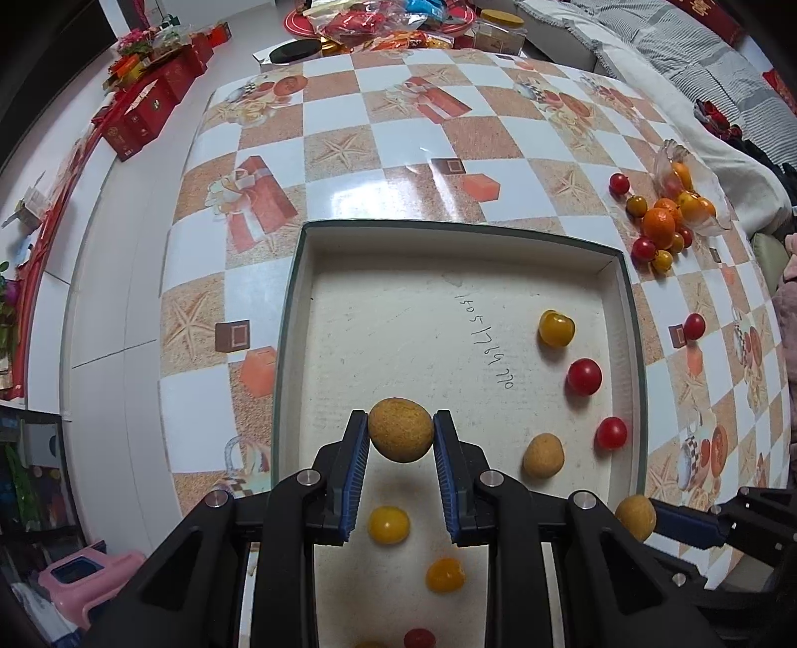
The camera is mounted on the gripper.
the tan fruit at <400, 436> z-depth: 10.6 cm
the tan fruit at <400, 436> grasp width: 2.4 cm
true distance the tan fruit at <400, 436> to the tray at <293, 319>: 8.9 cm
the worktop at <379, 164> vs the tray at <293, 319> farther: The worktop
